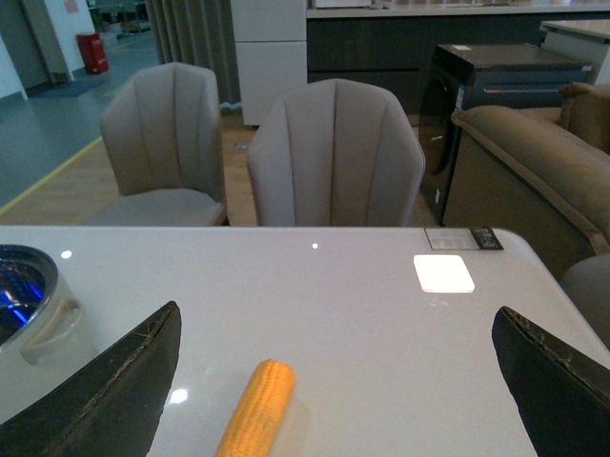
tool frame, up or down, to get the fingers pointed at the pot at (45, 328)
down
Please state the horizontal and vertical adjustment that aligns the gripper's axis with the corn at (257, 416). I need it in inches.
2.2 inches to the left, 10.9 inches down
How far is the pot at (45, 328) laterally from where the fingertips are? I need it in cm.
26.7 centimeters to the left
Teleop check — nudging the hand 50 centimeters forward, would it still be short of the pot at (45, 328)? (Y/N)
N
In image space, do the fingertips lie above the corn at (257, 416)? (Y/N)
Y
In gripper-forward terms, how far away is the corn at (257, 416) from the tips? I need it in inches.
around 6.2 inches
